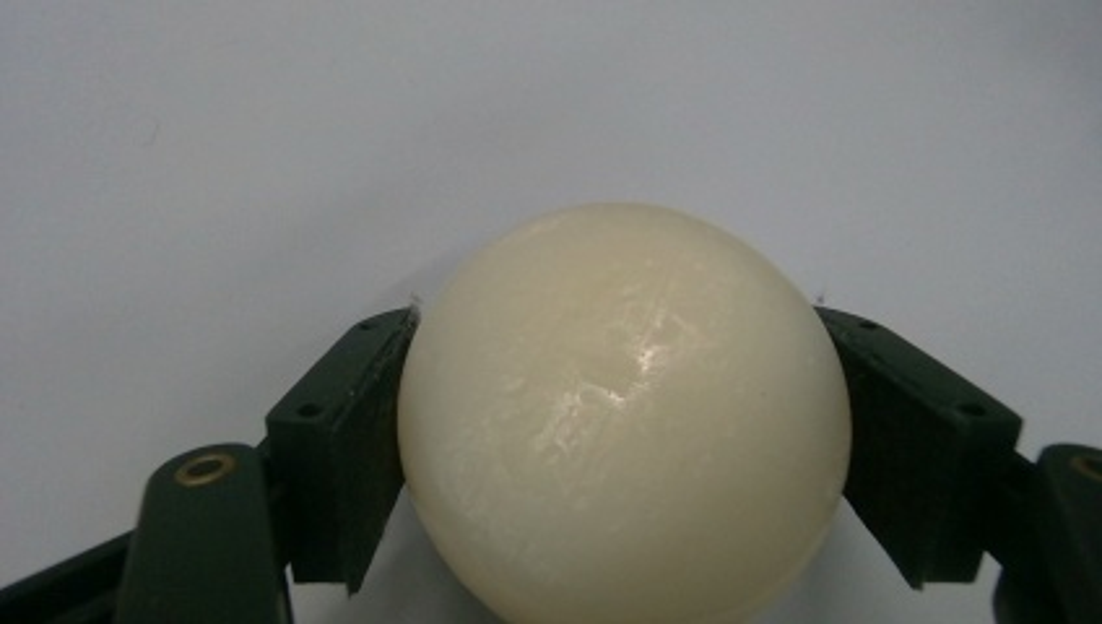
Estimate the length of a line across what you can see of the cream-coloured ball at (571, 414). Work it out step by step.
Physical size: about 5.8 cm
Edges: (401, 414), (848, 414)
Size in the image = 848 - 401 = 447 px
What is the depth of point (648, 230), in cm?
7.7
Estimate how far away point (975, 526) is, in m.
0.067
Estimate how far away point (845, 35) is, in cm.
16.0
